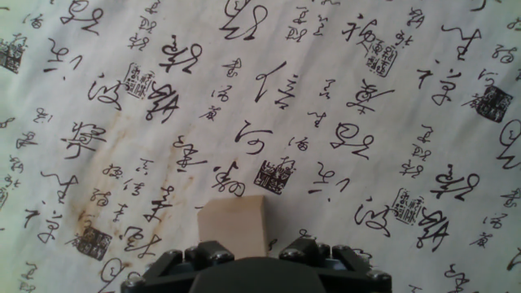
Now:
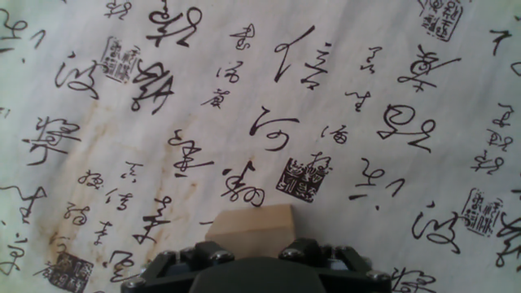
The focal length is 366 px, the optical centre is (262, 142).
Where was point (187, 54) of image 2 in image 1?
[190, 78]
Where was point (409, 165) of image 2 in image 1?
[353, 169]
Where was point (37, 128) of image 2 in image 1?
[73, 130]
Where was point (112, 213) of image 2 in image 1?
[128, 197]
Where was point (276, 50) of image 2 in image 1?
[257, 79]
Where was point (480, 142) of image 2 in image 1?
[406, 153]
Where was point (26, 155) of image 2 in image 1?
[64, 150]
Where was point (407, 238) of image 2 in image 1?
[351, 223]
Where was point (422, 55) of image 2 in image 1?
[364, 87]
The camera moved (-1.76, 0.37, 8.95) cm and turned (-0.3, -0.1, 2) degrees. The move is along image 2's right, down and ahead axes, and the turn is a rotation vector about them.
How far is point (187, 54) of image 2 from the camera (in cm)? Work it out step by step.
Same point in image 1: (190, 78)
Lens distortion: small
With the camera's turn undone = (190, 78) rotated by (0.3, 0.1, -2) degrees = (188, 79)
Disparity in y = 79 - 54 = 25 px
Pixels from centre = 79 - 142 = -63 px
Depth = (focal length × move down - pixels from centre × move ahead) / disparity = (366 × 0.37 - (-63) × 8.95) / 25 = (135.42 - (-563.85)) / 25 = 699.27 / 25 = 28.0 cm
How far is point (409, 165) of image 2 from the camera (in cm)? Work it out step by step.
Same point in image 1: (353, 169)
Lens distortion: small
With the camera's turn undone = (353, 169) rotated by (0.3, 0.1, -2) degrees = (355, 164)
Disparity in x = 355 - 409 = -54 px
Pixels from centre = 355 - 262 = 93 px
Depth = (focal length × move right - pixels from centre × move ahead) / disparity = (366 × (-1.76) - 93 × 8.95) / (-54) = (-644.16 - 832.35) / (-54) = -1476.51 / (-54) = 27.3 cm
